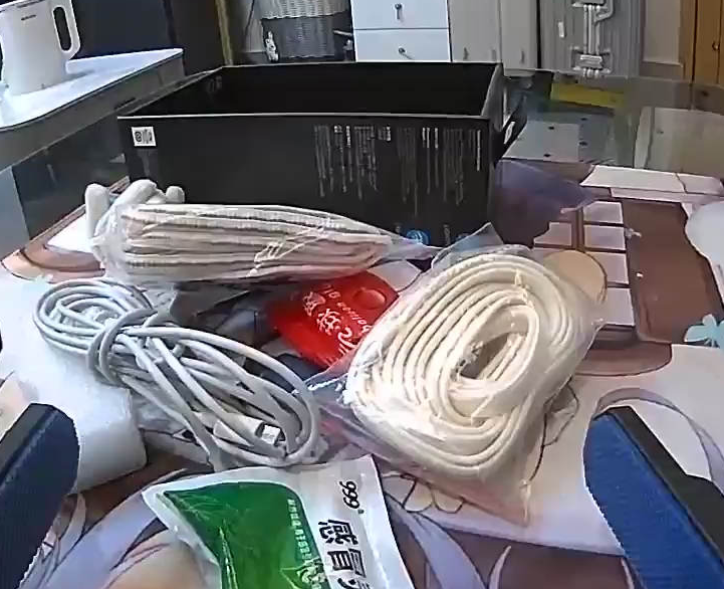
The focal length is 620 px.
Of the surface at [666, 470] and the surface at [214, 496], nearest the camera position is the surface at [666, 470].
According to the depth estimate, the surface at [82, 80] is 1248 mm from the camera.
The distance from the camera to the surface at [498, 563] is 155 mm.
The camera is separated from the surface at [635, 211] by 323 mm.
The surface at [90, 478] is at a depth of 178 mm.
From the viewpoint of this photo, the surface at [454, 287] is 200 mm away.
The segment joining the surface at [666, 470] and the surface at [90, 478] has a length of 165 mm.
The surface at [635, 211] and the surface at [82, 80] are 1295 mm apart.
